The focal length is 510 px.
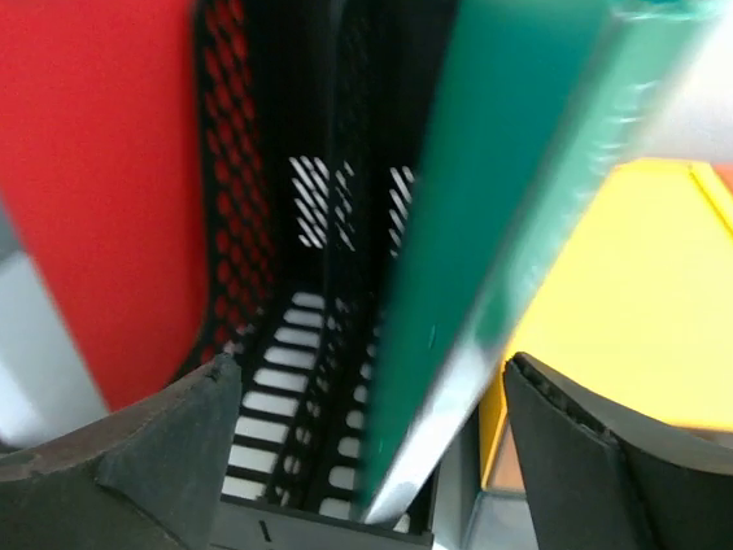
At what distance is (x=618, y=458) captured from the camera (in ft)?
0.258

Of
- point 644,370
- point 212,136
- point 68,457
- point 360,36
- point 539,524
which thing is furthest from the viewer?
point 212,136

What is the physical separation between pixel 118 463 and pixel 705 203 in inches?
14.39

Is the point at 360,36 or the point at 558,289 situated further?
the point at 360,36

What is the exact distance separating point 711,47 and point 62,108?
421mm

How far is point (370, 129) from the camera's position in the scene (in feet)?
1.237

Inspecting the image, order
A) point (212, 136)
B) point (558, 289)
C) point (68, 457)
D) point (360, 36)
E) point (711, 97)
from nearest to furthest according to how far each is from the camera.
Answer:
point (68, 457) < point (558, 289) < point (360, 36) < point (212, 136) < point (711, 97)

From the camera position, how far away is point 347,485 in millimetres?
335

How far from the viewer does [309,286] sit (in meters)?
0.489

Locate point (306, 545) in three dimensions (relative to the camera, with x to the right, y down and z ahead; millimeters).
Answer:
(-31, 142, 264)

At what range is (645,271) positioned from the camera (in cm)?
27.1

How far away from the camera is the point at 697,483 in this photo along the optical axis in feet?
0.194

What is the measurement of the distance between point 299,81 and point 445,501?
307 millimetres

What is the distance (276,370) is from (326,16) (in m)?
0.263

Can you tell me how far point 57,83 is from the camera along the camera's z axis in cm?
22.5

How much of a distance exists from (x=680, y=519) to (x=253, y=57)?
36.3 cm

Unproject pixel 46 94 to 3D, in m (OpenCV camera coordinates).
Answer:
(-0.137, -0.077, 0.221)

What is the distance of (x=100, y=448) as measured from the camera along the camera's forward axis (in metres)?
0.081

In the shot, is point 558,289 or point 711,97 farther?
point 711,97

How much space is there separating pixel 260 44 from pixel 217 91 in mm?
55

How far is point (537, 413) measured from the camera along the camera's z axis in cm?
11.7

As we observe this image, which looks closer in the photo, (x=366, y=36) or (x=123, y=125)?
(x=123, y=125)

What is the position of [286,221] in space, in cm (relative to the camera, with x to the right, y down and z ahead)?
(-7.0, -4.7, 44.7)
